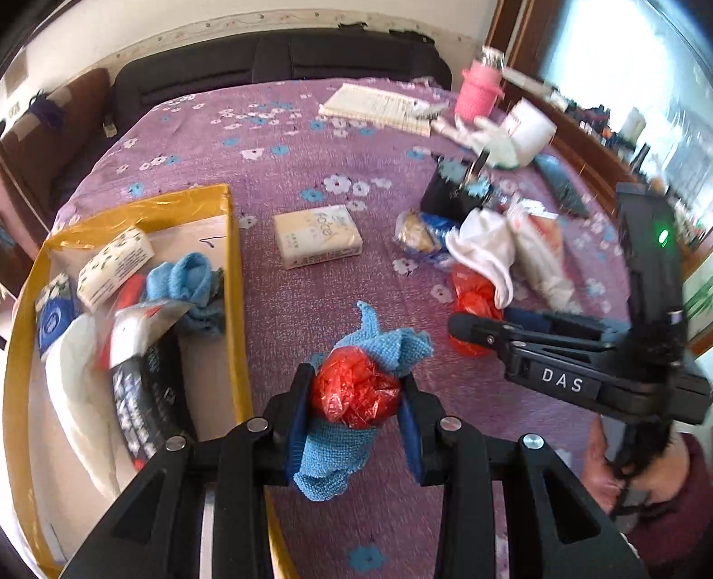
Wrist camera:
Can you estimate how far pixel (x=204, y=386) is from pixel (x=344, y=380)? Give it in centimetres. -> 11.4
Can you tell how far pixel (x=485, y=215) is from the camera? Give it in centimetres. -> 22.7
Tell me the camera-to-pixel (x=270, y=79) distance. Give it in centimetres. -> 101.6
